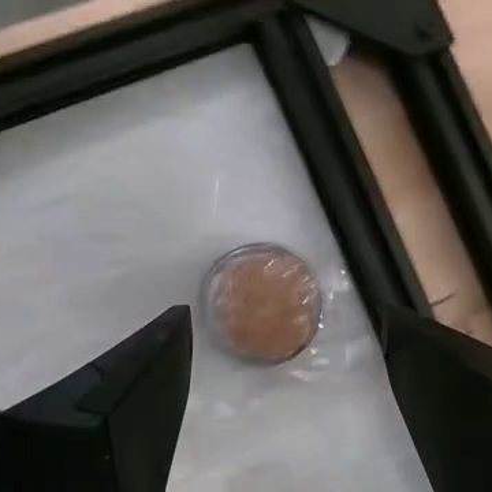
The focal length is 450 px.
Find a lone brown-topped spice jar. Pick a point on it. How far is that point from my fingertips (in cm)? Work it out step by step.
Where the fingertips would meet: at (291, 323), depth ≈ 10.9 cm
Lone brown-topped spice jar: at (263, 304), depth ≈ 14.8 cm
Ahead = object depth - fingertip depth = 14.8 - 10.9 = 3.9 cm
Right of the fingertips ≈ -0.6 cm
Down from the fingertips ≈ 0.0 cm
Total distance = √(ahead² + right² + down²) = √(3.9² + (-0.6)² + 0.0²) = 3.9 cm
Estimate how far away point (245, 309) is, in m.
0.148
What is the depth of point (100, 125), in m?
0.204
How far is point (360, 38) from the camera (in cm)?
20.4
